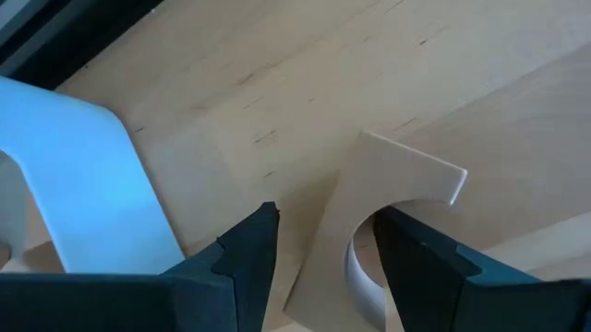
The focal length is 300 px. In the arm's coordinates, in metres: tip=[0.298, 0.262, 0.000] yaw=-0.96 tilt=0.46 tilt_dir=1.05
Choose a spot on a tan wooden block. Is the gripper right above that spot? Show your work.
Tan wooden block: pixel (349, 205)
Where the gripper would land: (325, 221)
Gap right in the picture ≈ 0.009 m
Gap up in the picture ≈ 0.007 m
Picture right, in the arm's axes = (cos(yaw), sin(yaw)) = (cos(-0.96), sin(-0.96)) = (0.574, -0.819)
Picture up, in the arm's axes = (-sin(yaw), cos(yaw)) = (0.819, 0.574)
Move = gap right · picture right + gap up · picture up = 0.009 · (0.574, -0.819) + 0.007 · (0.819, 0.574) = (0.011, -0.003) m
New position = tip + move = (0.298, 0.262) + (0.011, -0.003) = (0.309, 0.259) m
Length of the move = √(0.011² + (-0.003)²) = 0.011 m
Lined up (within 0.02 m)? 0.011 < 0.02, so yes
